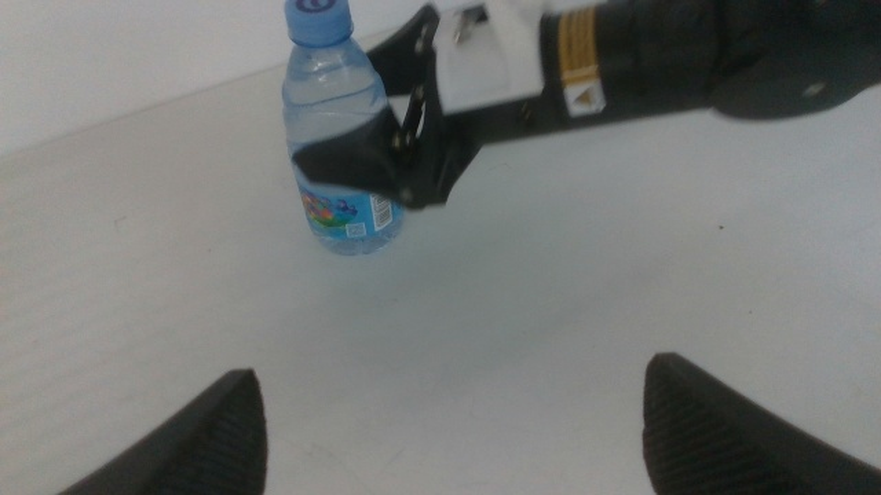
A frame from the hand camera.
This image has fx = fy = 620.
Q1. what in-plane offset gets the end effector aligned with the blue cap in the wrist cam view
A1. Left by 5.8 cm, up by 6.6 cm.

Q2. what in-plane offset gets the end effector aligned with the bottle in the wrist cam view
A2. Left by 5.9 cm, up by 3.3 cm.

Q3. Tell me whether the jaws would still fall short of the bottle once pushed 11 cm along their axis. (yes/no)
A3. Yes.

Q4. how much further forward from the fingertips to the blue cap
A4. 21.7 cm.

